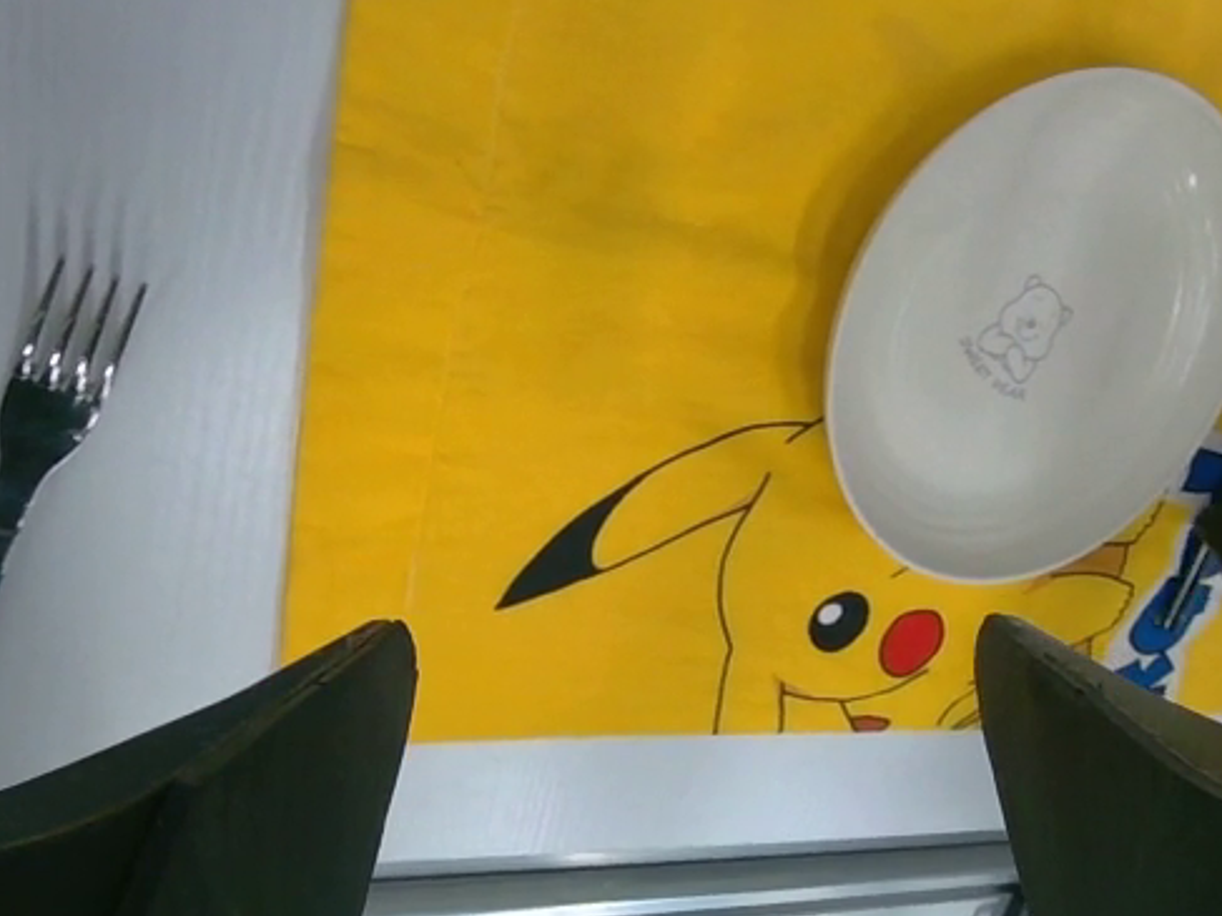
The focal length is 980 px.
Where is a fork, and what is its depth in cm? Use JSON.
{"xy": [61, 377], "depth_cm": 27.7}
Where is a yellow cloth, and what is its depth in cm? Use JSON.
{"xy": [631, 136], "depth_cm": 30.3}
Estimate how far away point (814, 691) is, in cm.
43.7
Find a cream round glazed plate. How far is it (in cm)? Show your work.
Pixel: (1050, 312)
Edges: (913, 568), (1175, 82)
Span in the image = sqrt((1175 - 913)**2 + (568 - 82)**2) = 552 px
Physical span ~ 19.8 cm
Depth = focal length * physical span / span in the image = 980 * 19.8 / 552 = 35.2 cm
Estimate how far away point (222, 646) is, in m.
0.33
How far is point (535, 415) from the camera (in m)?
0.33
